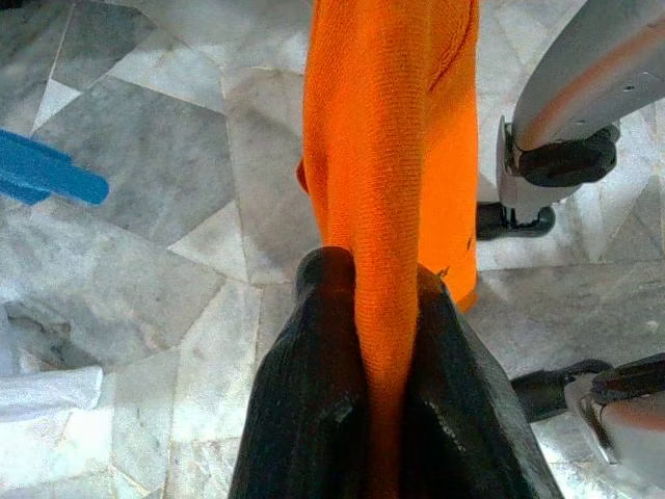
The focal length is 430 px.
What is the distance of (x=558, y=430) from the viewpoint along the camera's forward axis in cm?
62.4

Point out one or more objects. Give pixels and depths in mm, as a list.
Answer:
- shirt (390,187): 64 mm

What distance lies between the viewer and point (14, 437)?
79.1 centimetres

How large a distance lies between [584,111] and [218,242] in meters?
0.636

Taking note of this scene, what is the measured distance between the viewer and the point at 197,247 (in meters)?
0.798

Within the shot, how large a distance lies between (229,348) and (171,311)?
0.445 ft

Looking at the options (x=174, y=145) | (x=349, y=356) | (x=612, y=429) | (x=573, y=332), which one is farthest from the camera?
(x=174, y=145)

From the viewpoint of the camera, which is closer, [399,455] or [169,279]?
[399,455]

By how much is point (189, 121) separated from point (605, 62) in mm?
774

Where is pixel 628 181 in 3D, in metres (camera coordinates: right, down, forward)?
(0.487, -0.116, 0.692)

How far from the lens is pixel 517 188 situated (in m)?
0.458

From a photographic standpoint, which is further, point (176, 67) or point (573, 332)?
point (176, 67)

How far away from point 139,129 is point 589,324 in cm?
92.1

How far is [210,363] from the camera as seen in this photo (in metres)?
0.746

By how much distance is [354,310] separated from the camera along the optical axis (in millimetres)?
67

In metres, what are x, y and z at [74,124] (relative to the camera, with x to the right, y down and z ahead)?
(-0.574, -0.277, 0.909)

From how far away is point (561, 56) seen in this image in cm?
31.0

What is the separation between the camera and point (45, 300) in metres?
0.836
